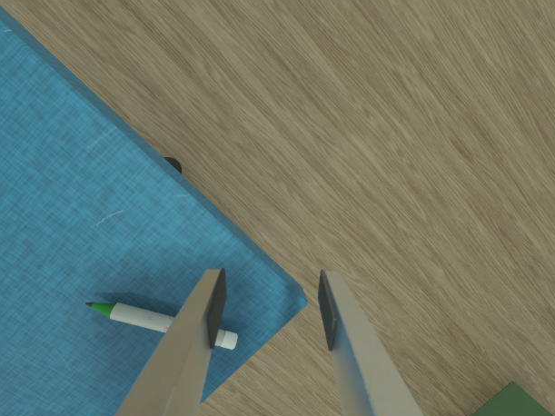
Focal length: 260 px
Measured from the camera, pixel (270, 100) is 0.929 metres away.
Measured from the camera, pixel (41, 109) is 0.149 metres away.
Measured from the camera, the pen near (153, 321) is 0.169 metres away.
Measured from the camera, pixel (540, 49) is 0.983 metres away.
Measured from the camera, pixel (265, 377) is 1.139 metres away.
